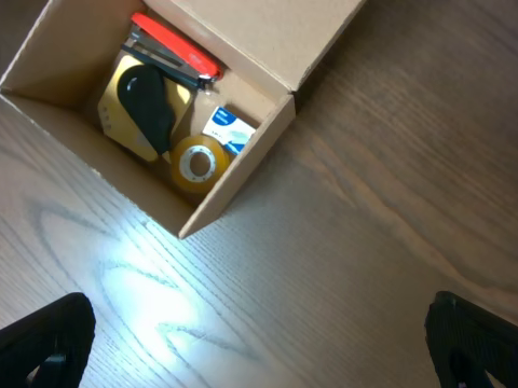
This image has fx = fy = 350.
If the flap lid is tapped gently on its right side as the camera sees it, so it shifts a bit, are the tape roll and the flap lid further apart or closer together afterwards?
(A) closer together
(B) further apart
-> A
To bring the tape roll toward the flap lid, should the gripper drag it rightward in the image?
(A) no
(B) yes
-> B
